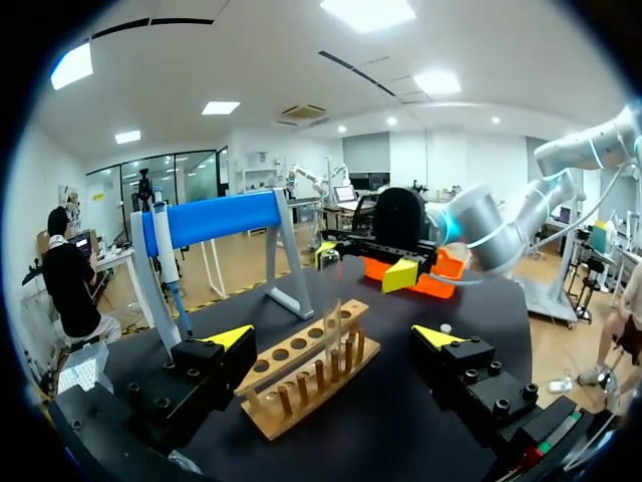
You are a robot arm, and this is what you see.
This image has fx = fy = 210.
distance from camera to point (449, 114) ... 3.1 m
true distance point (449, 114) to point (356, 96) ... 1.9 m
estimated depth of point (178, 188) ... 4.3 m
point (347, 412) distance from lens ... 0.2 m
